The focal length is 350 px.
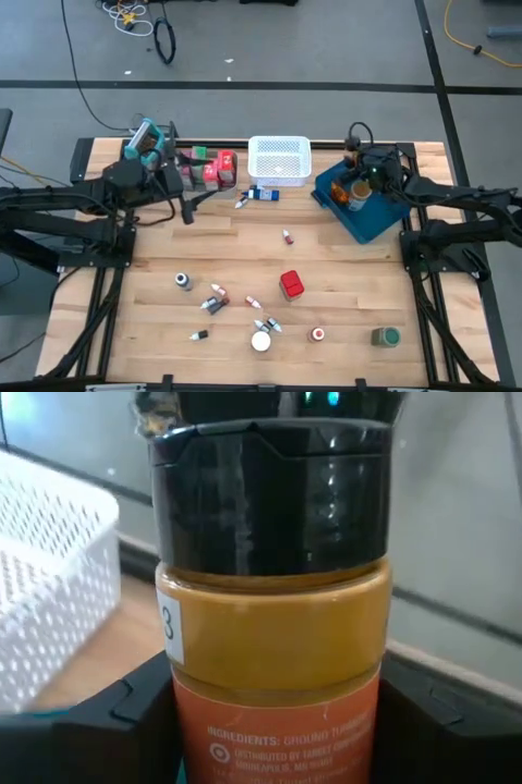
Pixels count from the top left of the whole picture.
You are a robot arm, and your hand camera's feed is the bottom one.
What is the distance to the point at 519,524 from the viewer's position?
206.5cm

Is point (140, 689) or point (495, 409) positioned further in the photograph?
point (495, 409)

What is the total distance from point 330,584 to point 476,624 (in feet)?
5.560

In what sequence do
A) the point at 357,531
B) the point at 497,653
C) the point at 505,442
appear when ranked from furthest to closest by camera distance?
the point at 505,442 → the point at 497,653 → the point at 357,531

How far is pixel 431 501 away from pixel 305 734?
2311mm

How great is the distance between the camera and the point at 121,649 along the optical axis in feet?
0.797

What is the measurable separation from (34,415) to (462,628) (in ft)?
8.723

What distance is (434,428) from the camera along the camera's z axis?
108.88 inches

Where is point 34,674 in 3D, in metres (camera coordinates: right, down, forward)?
(-0.133, 0.051, 0.197)

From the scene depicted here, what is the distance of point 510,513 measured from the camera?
2122 mm

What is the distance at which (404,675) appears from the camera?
0.263 ft

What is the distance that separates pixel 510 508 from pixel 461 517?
1.258 feet

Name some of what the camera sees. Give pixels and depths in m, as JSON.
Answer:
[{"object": "orange spice jar", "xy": [275, 675], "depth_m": 0.062}]

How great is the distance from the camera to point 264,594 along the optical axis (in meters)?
0.060

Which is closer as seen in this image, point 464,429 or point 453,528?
point 453,528

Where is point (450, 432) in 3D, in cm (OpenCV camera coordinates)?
(143.7, -117.7, 275.9)

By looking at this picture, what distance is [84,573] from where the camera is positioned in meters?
0.197

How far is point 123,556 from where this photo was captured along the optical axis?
0.930 feet
